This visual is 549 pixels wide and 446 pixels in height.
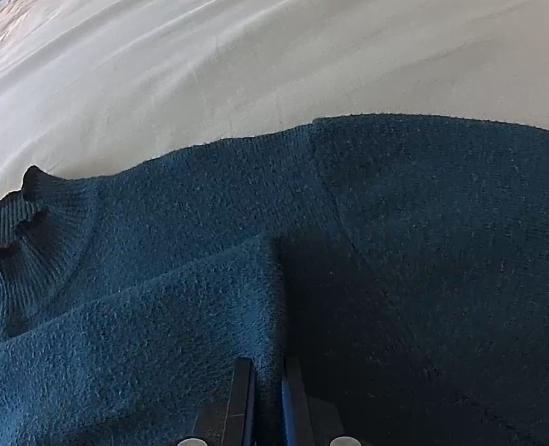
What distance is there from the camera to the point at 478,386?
0.096 meters

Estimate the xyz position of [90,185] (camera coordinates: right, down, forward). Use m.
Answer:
(-0.097, -0.022, 0.194)

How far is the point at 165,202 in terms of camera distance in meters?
0.171

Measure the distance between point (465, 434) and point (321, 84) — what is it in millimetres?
156

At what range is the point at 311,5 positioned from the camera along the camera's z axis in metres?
0.222

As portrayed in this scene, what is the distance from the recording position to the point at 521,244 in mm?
113

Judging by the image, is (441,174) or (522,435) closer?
(522,435)

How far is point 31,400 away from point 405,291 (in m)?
0.155

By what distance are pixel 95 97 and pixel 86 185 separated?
0.282 feet

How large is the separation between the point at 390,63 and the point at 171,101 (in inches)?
4.62

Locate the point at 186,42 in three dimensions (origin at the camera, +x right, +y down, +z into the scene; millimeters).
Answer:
(-57, -122, 243)

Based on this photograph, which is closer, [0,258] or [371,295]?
[371,295]

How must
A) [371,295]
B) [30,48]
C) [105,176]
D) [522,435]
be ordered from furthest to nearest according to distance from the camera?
[30,48] > [105,176] > [371,295] > [522,435]

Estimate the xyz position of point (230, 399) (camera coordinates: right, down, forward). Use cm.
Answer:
(-1.1, 4.4, 9.1)

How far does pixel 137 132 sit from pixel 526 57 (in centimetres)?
20.7

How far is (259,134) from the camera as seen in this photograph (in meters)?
0.175

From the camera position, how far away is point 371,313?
0.118m

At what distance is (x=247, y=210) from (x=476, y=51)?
13.8 cm

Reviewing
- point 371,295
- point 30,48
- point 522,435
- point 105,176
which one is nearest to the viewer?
point 522,435

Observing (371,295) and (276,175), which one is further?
(276,175)

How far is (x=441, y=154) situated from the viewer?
0.468 ft

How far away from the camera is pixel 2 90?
1.128ft

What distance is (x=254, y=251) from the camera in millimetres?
137
